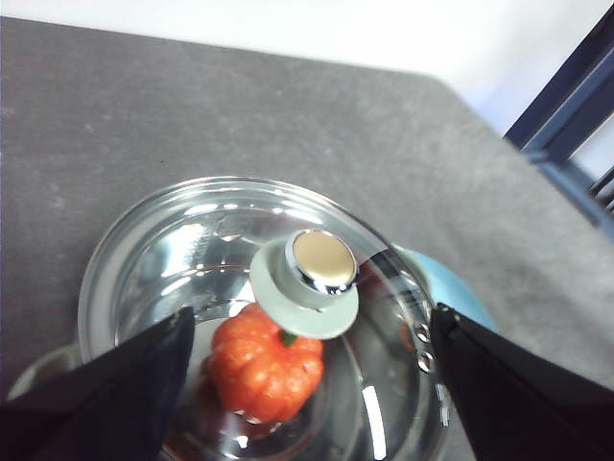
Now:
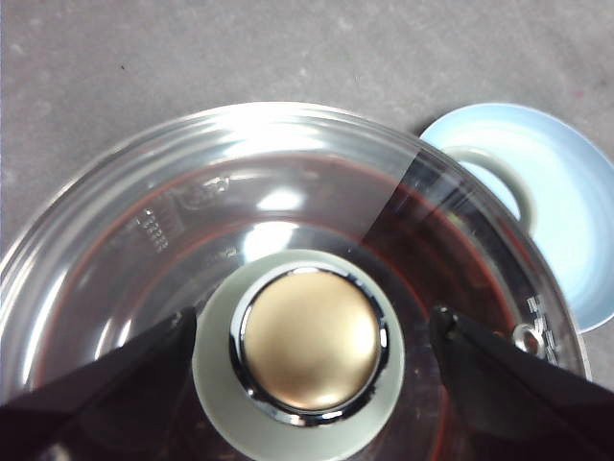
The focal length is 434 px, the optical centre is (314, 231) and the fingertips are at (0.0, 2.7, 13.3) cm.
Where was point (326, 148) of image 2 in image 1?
[322, 224]
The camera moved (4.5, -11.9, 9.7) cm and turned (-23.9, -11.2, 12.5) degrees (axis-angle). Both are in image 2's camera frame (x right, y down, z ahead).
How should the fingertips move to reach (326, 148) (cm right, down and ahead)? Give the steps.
Same point in image 1: (322, 224)
Lens distortion: small
Without the rotation = (322, 224) rotated by (23.9, 11.2, -12.5) degrees = (391, 17)
Parallax in y = 17 − 148 = -131 px
Pixels from centre = 17 − 231 = -214 px
Depth = (focal length × move down − pixels from centre × move ahead) ÷ parallax = (434 × (-11.9) − (-214) × 9.7) ÷ (-131) = (-5164.6 − (-2075.8)) ÷ (-131) = -3088.8 ÷ (-131) = 23.6 cm
Right of the camera = (x − centre x) × depth ÷ focal length = (326 − 314) × 23.6 ÷ 434 = 0.7 cm
Down from the camera = (y − centre y) × depth ÷ focal length = (148 − 231) × 23.6 ÷ 434 = -4.5 cm
From the fingertips = (right, down, depth) − fingertips = (0.7, -4.5, 23.6) − (0.0, 2.7, 13.3) = (0.7, -7.2, 10.3) cm
If I closed now, would that point be between the fingertips? no
